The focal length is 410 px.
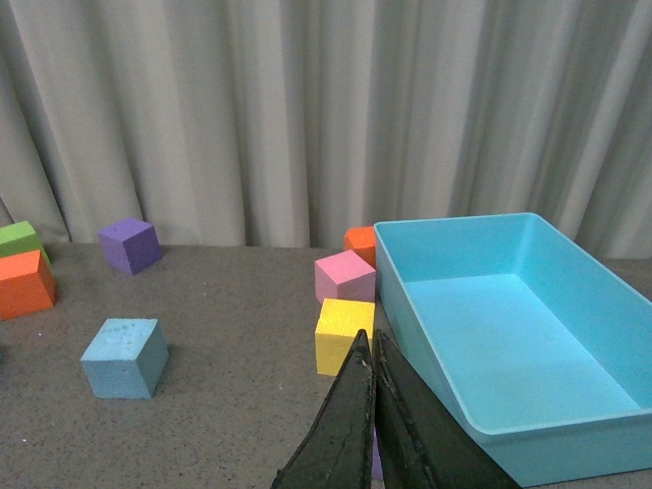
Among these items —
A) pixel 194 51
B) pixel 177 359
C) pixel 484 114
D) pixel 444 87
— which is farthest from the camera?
pixel 484 114

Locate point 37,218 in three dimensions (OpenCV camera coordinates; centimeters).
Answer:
(-48.9, -5.3, 68.0)

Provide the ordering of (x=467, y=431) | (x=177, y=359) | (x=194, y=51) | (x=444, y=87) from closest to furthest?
(x=467, y=431) → (x=177, y=359) → (x=194, y=51) → (x=444, y=87)

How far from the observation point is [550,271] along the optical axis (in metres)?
0.542

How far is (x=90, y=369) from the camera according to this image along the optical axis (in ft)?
1.309

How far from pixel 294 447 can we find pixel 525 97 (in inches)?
22.24

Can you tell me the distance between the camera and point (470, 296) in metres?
0.573

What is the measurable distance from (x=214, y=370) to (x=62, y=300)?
28.0cm

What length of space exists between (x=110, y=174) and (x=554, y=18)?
67.0 cm

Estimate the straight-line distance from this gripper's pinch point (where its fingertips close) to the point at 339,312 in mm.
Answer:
343

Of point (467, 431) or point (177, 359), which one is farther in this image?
point (177, 359)

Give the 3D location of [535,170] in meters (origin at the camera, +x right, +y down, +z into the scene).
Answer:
(0.327, -0.124, 0.631)

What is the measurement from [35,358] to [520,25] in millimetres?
764

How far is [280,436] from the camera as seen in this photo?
1.262 feet

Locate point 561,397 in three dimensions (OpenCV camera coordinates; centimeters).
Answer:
(24.7, 15.6, 42.3)

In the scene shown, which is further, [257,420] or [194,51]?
[194,51]

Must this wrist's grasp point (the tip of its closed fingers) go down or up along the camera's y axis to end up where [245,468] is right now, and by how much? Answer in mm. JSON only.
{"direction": "down", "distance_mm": 171}

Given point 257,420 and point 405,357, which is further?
point 405,357

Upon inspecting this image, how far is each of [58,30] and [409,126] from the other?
0.506 m

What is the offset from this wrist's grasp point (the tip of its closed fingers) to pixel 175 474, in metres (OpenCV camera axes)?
(-0.140, 0.175, 0.253)

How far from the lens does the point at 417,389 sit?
7.7 centimetres

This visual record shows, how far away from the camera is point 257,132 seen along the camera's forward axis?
2.056ft

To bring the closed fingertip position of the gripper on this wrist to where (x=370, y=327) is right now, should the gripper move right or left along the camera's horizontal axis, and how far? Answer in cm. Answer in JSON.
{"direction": "right", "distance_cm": 3.7}

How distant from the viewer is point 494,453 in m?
0.292

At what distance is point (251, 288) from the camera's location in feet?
1.946

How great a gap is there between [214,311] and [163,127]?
0.286 meters

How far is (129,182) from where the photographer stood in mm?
654
